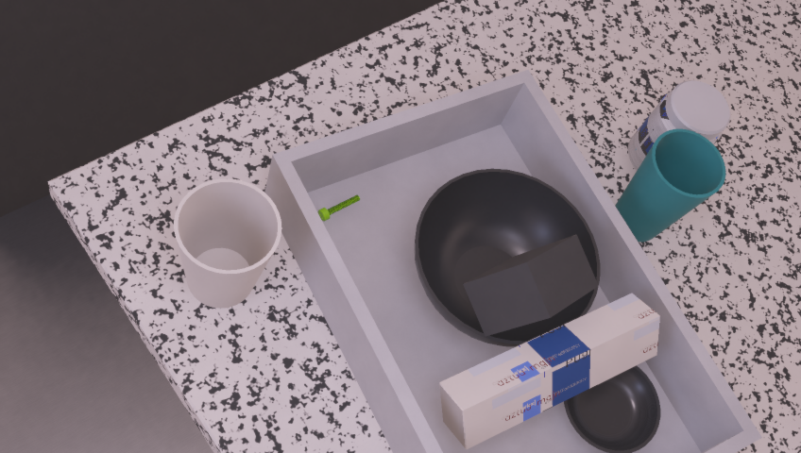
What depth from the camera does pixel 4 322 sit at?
4.945ft

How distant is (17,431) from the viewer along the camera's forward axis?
56.74 inches

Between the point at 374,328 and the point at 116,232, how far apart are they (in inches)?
9.55

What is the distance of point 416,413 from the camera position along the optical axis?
2.471ft

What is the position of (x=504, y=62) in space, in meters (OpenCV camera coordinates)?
(0.107, -0.167, 1.021)

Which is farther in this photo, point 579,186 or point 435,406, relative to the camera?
point 579,186

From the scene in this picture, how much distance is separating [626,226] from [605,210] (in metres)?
0.02

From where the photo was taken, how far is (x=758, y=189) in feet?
3.34

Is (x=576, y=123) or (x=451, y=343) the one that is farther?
(x=576, y=123)

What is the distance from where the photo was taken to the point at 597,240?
0.90 metres

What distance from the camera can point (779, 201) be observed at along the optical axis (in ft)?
3.34

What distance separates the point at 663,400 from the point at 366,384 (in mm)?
271

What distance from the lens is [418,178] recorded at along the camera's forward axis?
0.93 m

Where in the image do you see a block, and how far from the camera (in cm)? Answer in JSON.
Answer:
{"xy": [531, 286], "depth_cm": 76.6}

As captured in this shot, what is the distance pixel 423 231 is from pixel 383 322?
0.09 metres

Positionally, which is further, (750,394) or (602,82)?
(602,82)

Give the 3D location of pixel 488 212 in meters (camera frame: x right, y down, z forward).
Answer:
(0.080, -0.012, 0.910)

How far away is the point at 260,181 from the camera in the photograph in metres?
0.90
